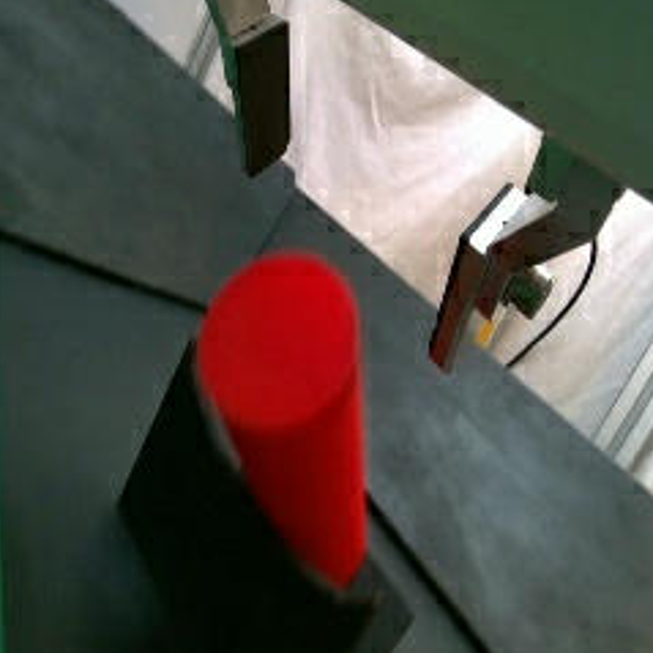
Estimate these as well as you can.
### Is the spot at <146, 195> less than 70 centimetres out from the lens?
yes

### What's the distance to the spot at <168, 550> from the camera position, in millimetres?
189

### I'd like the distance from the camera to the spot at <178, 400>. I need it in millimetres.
197

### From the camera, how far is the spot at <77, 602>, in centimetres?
16.2

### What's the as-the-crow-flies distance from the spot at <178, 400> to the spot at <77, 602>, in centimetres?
7.0

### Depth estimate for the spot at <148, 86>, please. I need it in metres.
0.438

